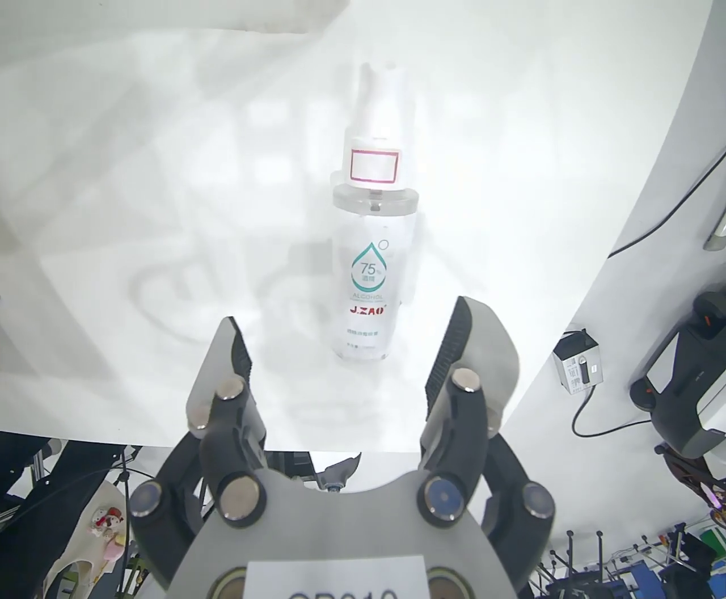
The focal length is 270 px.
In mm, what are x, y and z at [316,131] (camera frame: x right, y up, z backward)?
(-19, 81, -132)

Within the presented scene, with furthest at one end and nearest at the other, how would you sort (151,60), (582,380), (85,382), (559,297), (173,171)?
(582,380), (85,382), (559,297), (173,171), (151,60)

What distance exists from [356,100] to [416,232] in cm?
7.4

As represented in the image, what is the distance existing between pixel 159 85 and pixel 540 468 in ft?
6.420

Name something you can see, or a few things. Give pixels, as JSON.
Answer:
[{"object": "clear spray bottle", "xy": [367, 266]}]

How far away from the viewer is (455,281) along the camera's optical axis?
178mm

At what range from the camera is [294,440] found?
28.6 centimetres

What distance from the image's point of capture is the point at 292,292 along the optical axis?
0.186 meters

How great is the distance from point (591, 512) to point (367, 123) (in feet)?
8.517

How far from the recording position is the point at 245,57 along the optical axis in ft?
0.376

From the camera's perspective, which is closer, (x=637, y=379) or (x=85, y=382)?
(x=85, y=382)

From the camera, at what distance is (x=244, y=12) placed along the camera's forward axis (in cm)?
10.5

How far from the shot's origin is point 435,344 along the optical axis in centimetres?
21.1

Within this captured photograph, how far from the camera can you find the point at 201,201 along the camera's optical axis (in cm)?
15.1

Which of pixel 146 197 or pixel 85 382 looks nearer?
pixel 146 197

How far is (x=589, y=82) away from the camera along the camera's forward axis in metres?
0.117

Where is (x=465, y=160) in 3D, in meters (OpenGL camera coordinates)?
(0.057, 0.071, -0.138)

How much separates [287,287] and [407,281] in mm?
78
